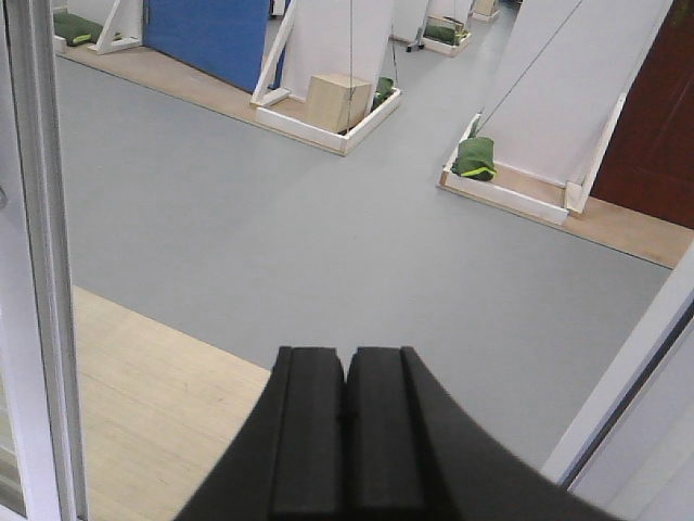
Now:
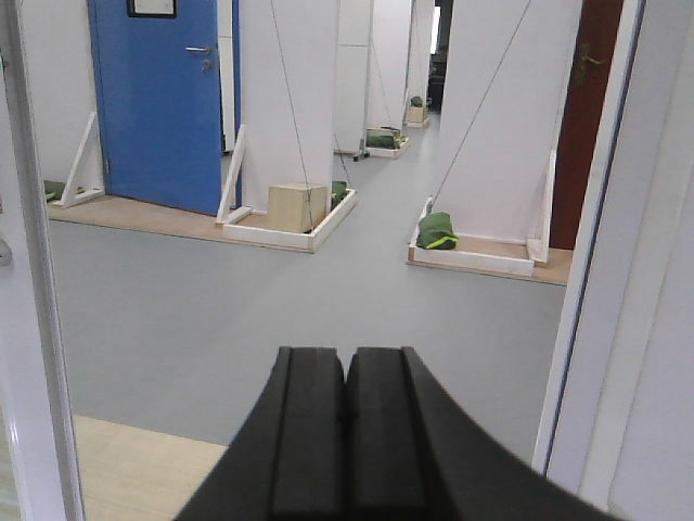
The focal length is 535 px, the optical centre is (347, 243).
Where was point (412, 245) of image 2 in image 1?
[447, 169]
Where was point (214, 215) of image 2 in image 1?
[250, 92]
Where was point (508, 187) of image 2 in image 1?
[563, 123]
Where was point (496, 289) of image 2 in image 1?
[521, 233]
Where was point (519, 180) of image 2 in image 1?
[578, 119]
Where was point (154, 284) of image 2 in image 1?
[179, 162]
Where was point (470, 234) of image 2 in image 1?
[509, 165]
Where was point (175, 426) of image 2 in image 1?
[180, 320]
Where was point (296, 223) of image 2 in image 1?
[333, 122]
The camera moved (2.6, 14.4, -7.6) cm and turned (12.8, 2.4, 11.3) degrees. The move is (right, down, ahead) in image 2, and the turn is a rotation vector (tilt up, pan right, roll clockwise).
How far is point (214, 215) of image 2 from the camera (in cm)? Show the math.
In image 1: (250, 92)
Lens distortion: small
With the camera's turn undone = (250, 92) rotated by (-12.8, -2.4, -11.3) degrees = (215, 237)
Shift in y = 237 - 215 = 22 px
Pixels from centre = 237 - 243 = -6 px
Depth = (focal length · move down - pixels from centre · move ahead) / shift = (535 · 14.4 - (-6) · (-7.6)) / 22 = (7704 - 45.6) / 22 = 7658.4 / 22 = 348.1 cm
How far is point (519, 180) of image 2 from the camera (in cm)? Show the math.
In image 1: (578, 119)
Lens distortion: small
With the camera's turn undone = (578, 119) rotated by (-12.8, -2.4, -11.3) degrees = (529, 203)
Shift in y = 203 - 180 = 23 px
Pixels from centre = 203 - 243 = -40 px
Depth = (focal length · move down - pixels from centre · move ahead) / shift = (535 · 14.4 - (-40) · (-7.6)) / 23 = (7704 - 304) / 23 = 7400 / 23 = 321.7 cm
